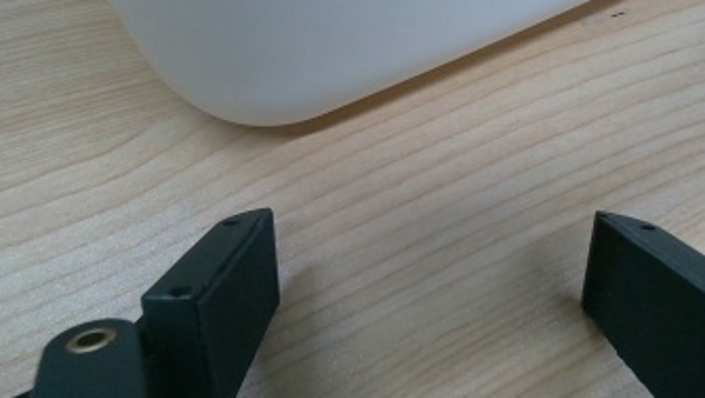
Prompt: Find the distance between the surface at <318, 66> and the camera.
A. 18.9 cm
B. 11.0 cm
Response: B

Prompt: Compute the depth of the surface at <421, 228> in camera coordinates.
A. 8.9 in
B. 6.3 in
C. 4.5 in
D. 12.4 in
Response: C

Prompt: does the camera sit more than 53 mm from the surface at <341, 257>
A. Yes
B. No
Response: A

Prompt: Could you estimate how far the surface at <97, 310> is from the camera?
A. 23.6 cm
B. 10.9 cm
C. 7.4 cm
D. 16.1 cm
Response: B

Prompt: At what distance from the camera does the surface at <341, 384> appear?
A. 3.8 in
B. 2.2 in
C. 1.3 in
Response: A

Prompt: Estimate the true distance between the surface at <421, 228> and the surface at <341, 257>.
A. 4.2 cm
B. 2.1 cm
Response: B

